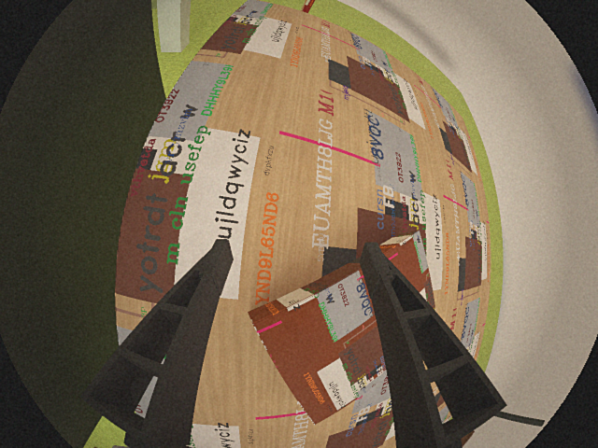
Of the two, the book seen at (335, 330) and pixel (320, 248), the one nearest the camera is the book seen at (335, 330).
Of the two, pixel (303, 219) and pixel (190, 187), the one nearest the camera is pixel (190, 187).
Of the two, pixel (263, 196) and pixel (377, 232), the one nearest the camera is pixel (263, 196).
